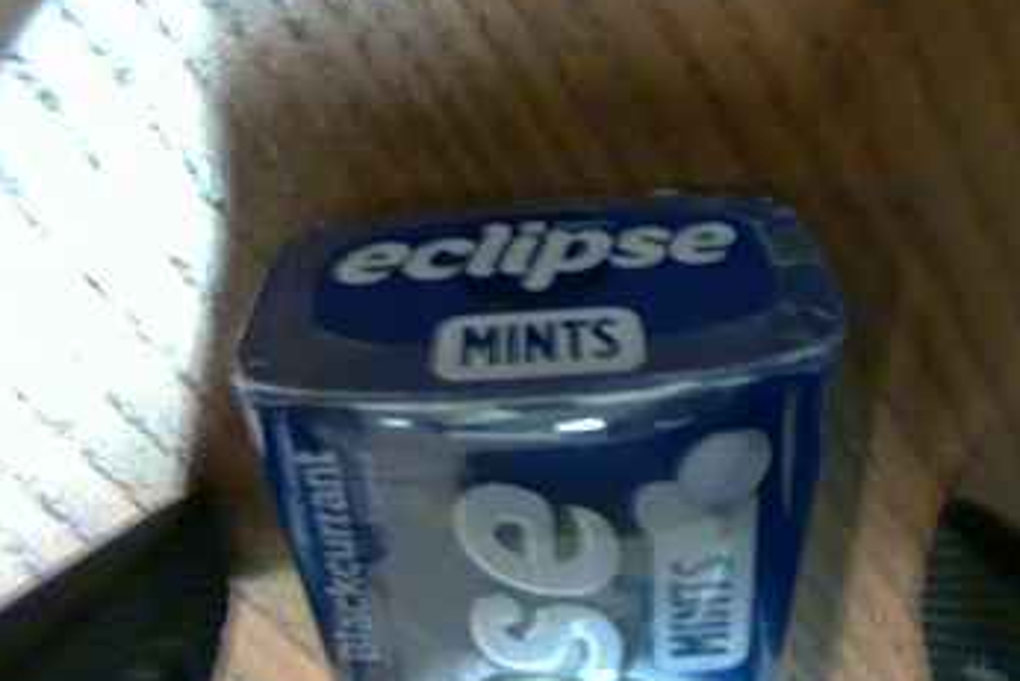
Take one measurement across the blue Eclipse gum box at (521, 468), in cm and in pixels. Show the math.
Real size ≈ 3.6 cm
Opposite edges: (269, 468), (818, 468)
Size in pixels = 818 − 269 = 549 px
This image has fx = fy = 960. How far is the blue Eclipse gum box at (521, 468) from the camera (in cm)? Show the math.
Distance from the camera = focal length × real size ÷ size in pixels = 960 × 3.6 ÷ 549 = 6.3 cm
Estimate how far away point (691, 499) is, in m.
0.062
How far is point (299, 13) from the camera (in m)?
0.069
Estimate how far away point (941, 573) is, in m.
0.091
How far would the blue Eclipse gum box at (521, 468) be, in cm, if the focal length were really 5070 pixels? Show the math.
Distance from the camera = focal length × real size ÷ size in pixels = 5070 × 3.6 ÷ 549 = 33.2 cm
